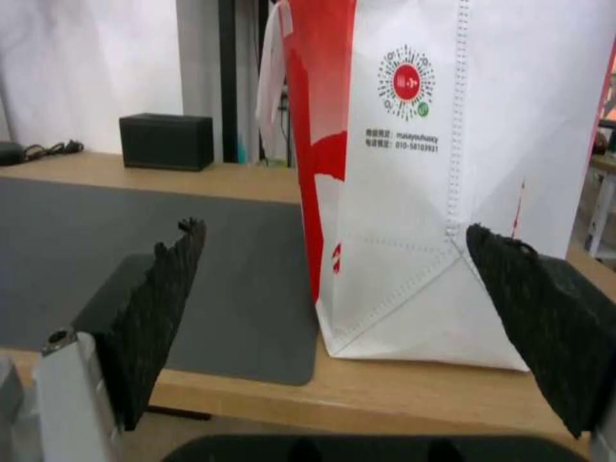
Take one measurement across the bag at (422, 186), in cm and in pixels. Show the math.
Physical span ≈ 22.9 cm
Endpoints: (308, 186), (582, 186)
Apparent span = 582 − 308 = 274 px
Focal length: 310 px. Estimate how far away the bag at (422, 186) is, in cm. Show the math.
Depth = focal length × physical span / apparent span = 310 × 22.9 / 274 = 25.9 cm
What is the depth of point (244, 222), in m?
0.571
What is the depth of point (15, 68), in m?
0.905
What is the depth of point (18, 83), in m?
0.915
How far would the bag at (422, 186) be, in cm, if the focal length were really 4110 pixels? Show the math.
Depth = focal length × physical span / apparent span = 4110 × 22.9 / 274 = 343.5 cm
